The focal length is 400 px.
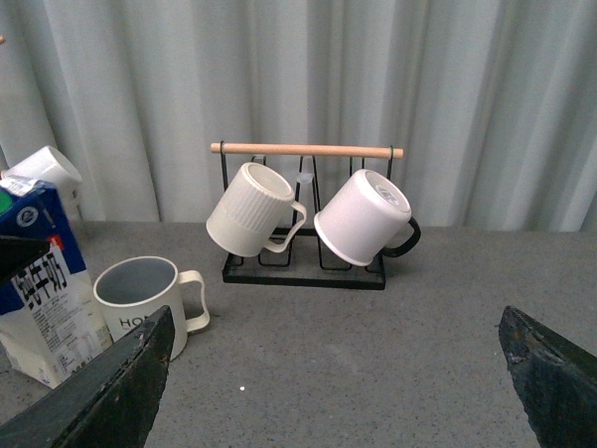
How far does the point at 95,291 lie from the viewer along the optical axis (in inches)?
15.20

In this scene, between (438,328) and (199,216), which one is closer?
(438,328)

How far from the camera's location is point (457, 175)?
0.649 metres

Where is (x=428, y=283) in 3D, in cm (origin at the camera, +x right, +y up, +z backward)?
(18.3, -8.4, -55.5)

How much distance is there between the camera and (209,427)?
365 mm

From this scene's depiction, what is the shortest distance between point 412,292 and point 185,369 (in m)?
0.306

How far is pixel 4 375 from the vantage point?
41.4 centimetres

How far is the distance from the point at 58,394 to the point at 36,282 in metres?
0.319

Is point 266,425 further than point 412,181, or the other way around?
point 412,181

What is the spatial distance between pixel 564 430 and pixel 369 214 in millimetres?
378

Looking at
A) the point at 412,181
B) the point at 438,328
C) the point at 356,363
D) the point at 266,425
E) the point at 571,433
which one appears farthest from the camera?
the point at 412,181

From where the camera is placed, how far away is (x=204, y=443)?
0.352 m

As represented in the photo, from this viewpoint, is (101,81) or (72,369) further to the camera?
(101,81)

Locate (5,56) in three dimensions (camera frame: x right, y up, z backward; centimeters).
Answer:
(-40.9, 23.4, -54.7)

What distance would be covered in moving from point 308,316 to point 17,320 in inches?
11.93

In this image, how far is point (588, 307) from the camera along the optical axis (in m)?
0.514

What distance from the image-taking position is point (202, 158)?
0.647 meters

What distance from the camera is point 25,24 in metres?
0.557

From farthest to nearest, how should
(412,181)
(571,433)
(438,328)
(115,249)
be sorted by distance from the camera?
(412,181) → (115,249) → (438,328) → (571,433)

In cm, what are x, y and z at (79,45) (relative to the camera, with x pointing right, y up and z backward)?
(-29.9, 24.5, -53.8)

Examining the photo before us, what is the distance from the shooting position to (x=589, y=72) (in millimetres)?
579

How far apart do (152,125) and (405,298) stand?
47.2 cm

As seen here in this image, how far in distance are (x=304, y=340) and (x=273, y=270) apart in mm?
138
